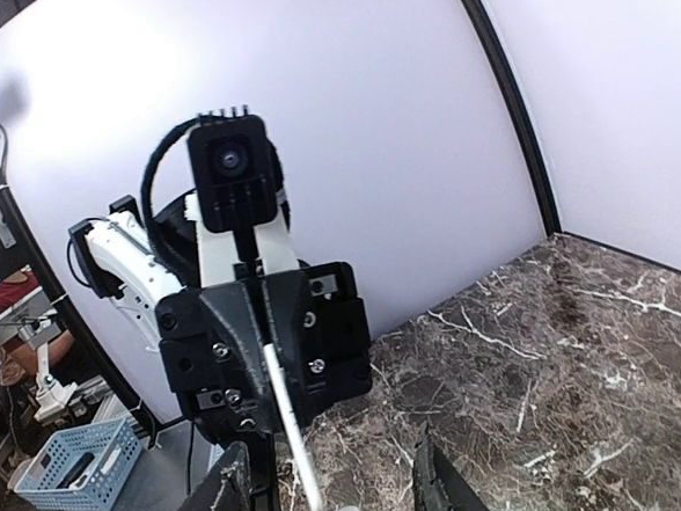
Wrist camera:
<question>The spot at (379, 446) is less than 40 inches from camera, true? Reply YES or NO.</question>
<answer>YES</answer>
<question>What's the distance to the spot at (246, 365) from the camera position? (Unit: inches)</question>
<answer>about 4.9 inches</answer>
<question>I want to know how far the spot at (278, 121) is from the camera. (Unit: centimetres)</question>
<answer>about 67.9 centimetres</answer>
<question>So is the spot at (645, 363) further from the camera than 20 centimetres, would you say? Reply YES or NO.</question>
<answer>YES</answer>
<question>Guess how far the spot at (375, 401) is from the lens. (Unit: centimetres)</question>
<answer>about 59.3 centimetres</answer>
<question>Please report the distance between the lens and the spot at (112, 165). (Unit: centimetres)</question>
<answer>about 62.8 centimetres</answer>
